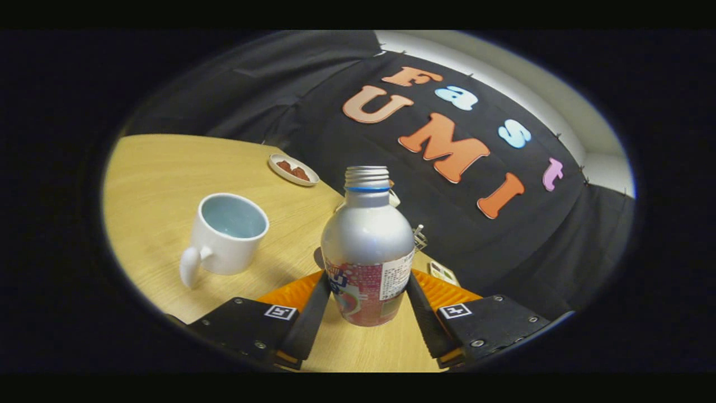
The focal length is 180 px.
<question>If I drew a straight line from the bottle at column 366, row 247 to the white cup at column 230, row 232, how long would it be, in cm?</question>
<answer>Approximately 20.4 centimetres.</answer>
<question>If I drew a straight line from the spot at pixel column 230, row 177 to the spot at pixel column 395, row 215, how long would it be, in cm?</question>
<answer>Approximately 41.2 centimetres.</answer>
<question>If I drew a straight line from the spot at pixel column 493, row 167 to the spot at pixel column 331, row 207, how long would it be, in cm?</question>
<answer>Approximately 75.3 centimetres.</answer>
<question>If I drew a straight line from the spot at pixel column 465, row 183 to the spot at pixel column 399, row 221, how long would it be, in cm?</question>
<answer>Approximately 75.0 centimetres.</answer>
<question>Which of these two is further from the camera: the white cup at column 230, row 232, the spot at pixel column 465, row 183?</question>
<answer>I'd go with the spot at pixel column 465, row 183.</answer>
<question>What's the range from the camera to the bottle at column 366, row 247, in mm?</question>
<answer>Around 103 millimetres.</answer>
